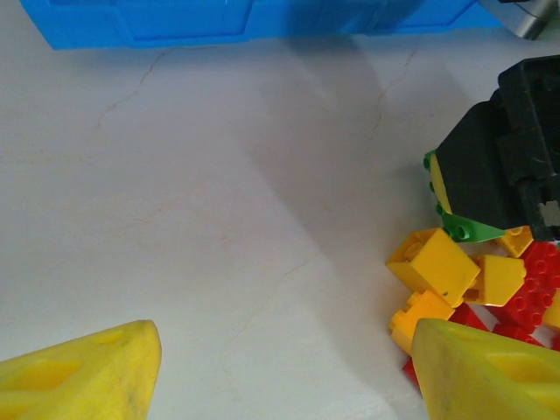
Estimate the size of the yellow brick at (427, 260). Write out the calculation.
True size ≈ 4.8 cm
Opposite edges: (406, 239), (461, 295)
Size in the image = √((461 - 406)² + (295 - 239)²) = 78 px
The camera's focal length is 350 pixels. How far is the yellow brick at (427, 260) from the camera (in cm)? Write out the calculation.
Depth = focal length × true size / size in the image = 350 × 4.8 / 78 = 21.5 cm
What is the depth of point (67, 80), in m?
0.211
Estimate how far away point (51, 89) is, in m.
0.208
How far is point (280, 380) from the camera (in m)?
0.208
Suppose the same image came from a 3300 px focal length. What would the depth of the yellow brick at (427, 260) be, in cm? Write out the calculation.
Depth = focal length × true size / size in the image = 3300 × 4.8 / 78 = 203.1 cm
